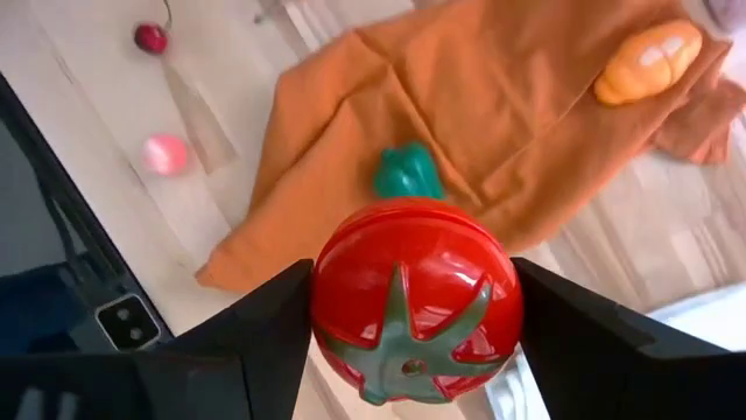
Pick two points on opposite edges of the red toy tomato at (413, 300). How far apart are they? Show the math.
Real span ≈ 4.9 cm
Endpoints: (311, 304), (519, 296)
Apparent span = √((519 − 311)² + (304 − 296)²) = 208 px
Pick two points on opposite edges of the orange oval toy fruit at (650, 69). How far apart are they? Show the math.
Real span ≈ 4.2 cm
Endpoints: (636, 35), (659, 91)
Apparent span = √((659 − 636)² + (91 − 35)²) = 61 px
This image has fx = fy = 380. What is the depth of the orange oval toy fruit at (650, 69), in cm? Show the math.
Depth = focal length × real span / apparent span = 380 × 4.2 / 61 = 26.2 cm
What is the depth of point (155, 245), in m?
0.319
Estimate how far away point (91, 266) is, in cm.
31.6
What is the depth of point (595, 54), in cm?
27.2
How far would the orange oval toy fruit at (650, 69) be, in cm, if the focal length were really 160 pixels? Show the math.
Depth = focal length × real span / apparent span = 160 × 4.2 / 61 = 11.0 cm
